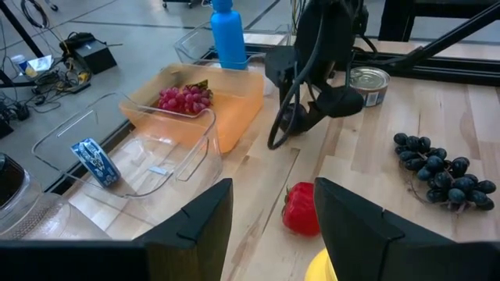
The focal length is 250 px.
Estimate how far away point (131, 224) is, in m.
0.38
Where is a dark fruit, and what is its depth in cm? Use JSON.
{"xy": [400, 137], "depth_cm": 40.7}
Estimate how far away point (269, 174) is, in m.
0.42
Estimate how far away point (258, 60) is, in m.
0.70
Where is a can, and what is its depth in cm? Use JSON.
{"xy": [370, 78], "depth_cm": 50.7}
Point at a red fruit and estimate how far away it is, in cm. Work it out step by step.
Position in the image: (299, 211)
Endpoints: (295, 185), (302, 234)
Span in the image = √((302 - 295)² + (234 - 185)²) = 49 px
Actual span ≈ 6.2 cm
Depth = focal length · actual span / span in the image = 250 · 6.2 / 49 = 31.6 cm
